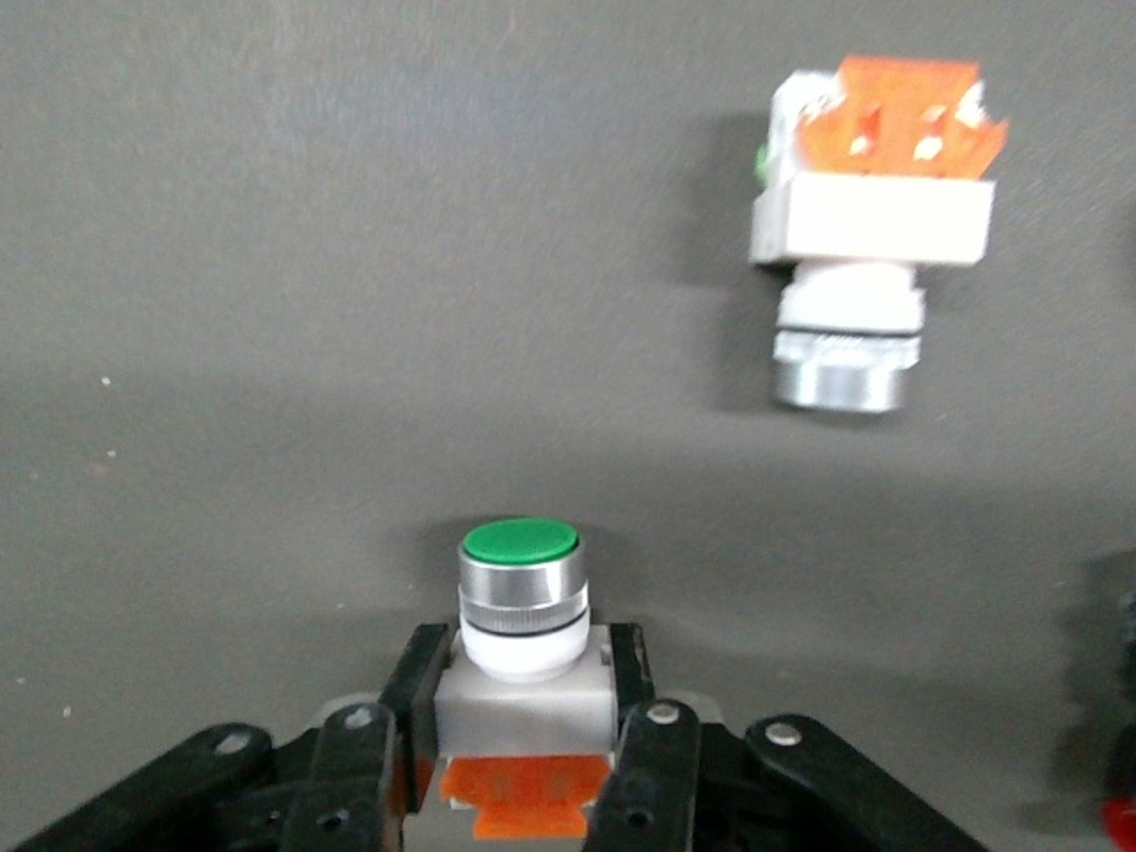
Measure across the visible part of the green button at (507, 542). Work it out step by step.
True span ≈ 2.4 cm
Opposite edges: (464, 542), (577, 542)
Span in pixels = 577 − 464 = 113 px
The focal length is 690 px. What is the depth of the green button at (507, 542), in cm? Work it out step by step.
Depth = focal length × true span / span in pixels = 690 × 2.4 / 113 = 14.7 cm
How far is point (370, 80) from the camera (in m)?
0.15
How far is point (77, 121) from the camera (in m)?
0.15
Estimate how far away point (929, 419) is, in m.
0.16
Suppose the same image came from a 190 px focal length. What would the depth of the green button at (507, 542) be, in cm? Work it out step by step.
Depth = focal length × true span / span in pixels = 190 × 2.4 / 113 = 4.0 cm
